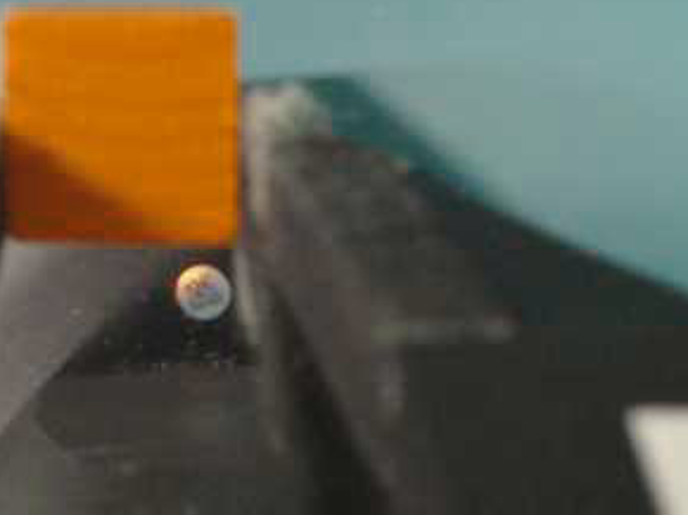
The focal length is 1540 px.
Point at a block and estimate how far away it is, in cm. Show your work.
Location: (122, 126)
Edge pixels: (119, 8), (119, 245)
Apparent span = 245 - 8 = 237 px
Physical span ≈ 2.3 cm
Distance from the camera = focal length * physical span / apparent span = 1540 * 2.3 / 237 = 14.9 cm
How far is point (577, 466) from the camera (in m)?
0.079
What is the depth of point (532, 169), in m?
0.311
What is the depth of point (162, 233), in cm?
15.2
